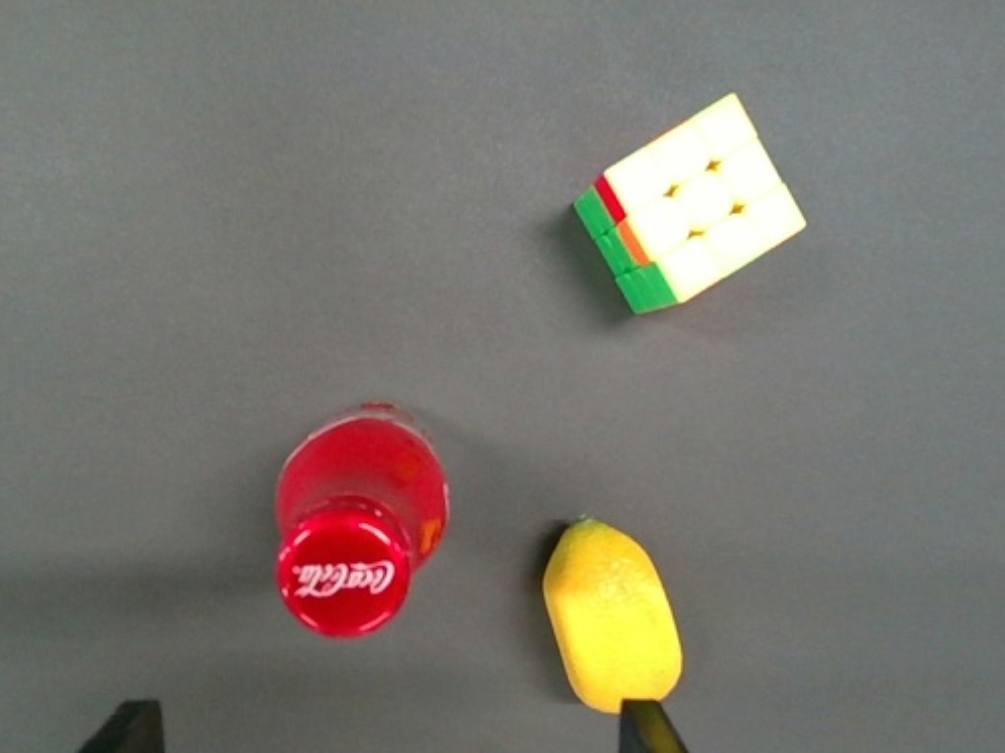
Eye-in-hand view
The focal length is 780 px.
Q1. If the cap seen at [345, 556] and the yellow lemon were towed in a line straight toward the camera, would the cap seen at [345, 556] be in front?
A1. Yes

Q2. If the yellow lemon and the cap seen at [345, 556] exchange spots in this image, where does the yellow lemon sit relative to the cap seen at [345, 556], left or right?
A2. Left

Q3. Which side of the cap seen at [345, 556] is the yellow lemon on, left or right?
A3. Right

